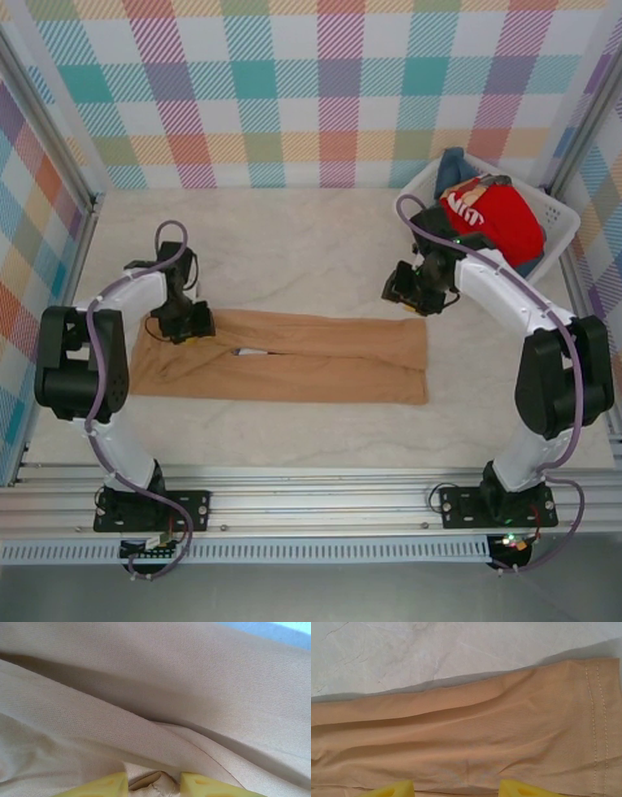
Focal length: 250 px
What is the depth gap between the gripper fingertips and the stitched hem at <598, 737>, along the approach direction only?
7.4 cm along the approach axis.
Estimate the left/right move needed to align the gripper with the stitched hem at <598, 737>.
That's 10.0 cm to the right.
